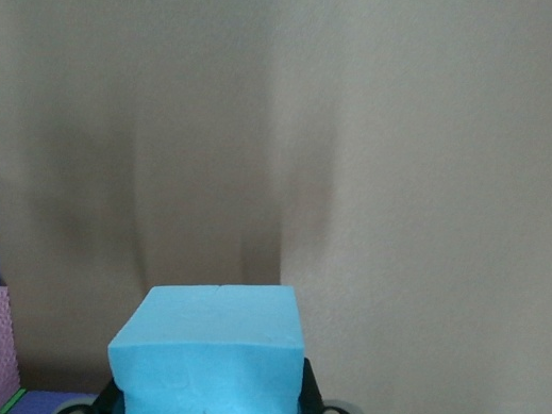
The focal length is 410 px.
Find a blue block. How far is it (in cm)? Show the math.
Position in the image: (207, 357)
Endpoints: (118, 386), (300, 386)
Apparent span = 300 - 118 = 182 px
Physical span ~ 5.7 cm
Depth = focal length * physical span / apparent span = 410 * 5.7 / 182 = 12.8 cm
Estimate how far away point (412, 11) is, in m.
0.177
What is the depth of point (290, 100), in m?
0.187
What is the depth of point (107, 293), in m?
0.212
